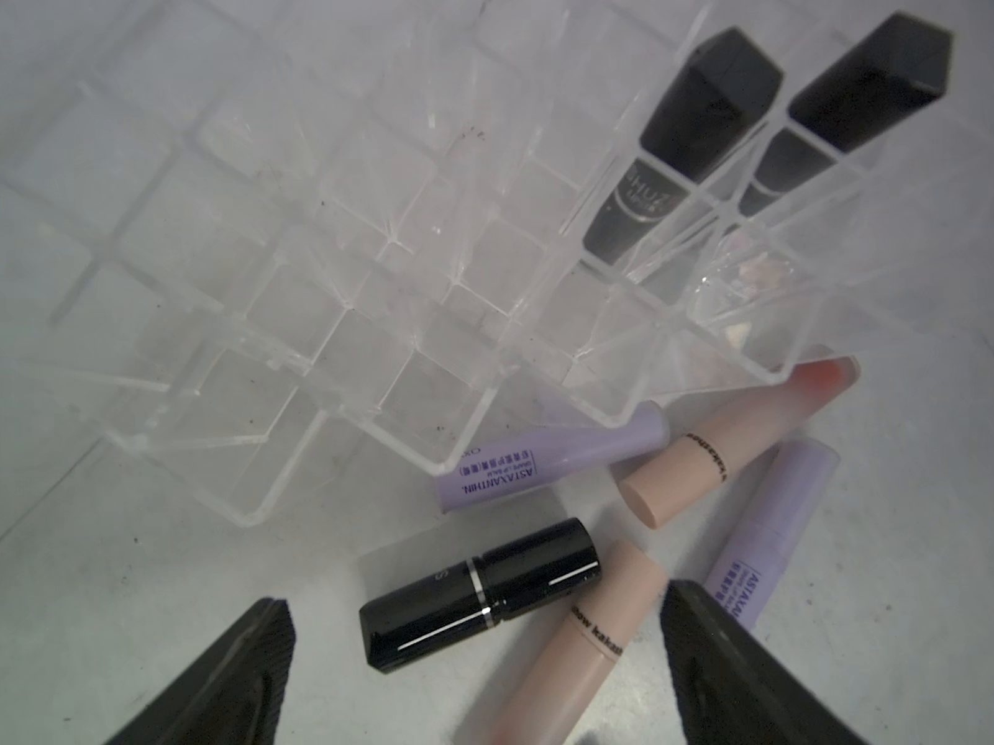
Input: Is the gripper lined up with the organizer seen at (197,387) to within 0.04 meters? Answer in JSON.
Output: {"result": false}
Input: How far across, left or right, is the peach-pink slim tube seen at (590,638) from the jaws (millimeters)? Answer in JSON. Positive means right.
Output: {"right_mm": 42}
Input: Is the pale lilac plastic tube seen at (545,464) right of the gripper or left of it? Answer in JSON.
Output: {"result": "right"}
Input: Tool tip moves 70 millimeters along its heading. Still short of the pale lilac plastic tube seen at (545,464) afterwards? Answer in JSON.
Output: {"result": false}
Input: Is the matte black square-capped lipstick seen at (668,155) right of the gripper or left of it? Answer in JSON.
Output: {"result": "right"}
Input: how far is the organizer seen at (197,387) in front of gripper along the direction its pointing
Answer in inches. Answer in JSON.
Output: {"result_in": 2.4}
